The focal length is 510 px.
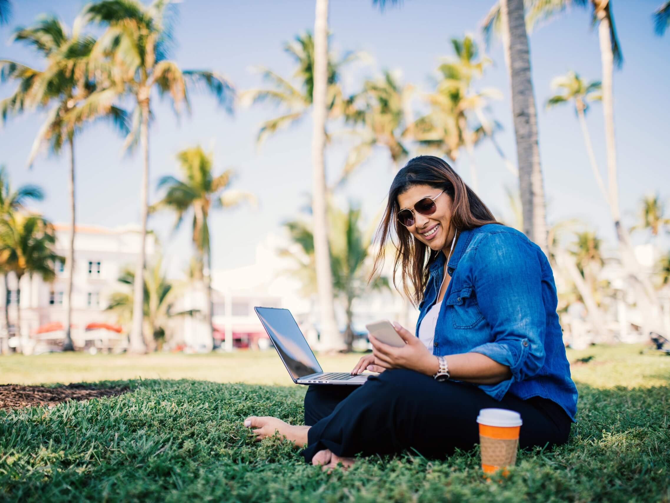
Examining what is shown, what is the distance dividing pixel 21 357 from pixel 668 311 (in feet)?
164

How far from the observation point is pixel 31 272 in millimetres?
25384

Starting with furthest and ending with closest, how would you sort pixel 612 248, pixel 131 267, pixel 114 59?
pixel 612 248
pixel 131 267
pixel 114 59

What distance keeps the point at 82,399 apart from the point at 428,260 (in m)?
2.75

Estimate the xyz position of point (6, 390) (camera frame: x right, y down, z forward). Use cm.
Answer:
(-250, 105, 385)

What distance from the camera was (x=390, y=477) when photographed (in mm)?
1864

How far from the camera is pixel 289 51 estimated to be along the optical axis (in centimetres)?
1995

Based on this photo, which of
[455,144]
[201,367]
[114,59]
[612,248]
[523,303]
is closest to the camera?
[523,303]

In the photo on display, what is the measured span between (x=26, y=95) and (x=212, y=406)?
20537 mm

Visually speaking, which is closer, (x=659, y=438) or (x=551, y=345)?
(x=551, y=345)

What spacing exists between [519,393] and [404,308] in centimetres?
2388

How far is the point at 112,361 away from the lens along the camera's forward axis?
13655mm

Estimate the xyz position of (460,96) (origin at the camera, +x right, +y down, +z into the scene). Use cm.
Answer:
(558, -686, 2251)

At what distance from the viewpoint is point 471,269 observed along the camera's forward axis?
211 cm

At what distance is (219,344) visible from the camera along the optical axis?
140 feet

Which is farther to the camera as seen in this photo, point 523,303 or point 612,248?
point 612,248

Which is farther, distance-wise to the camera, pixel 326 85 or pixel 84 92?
pixel 84 92

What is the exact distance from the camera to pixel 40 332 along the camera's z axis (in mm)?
34751

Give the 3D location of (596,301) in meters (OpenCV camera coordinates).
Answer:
(19.14, 3.67, 37.15)

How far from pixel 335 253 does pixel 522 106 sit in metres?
14.6

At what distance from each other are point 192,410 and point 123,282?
24.5 meters

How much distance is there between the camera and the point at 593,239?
37122mm

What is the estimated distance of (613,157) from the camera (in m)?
16.7
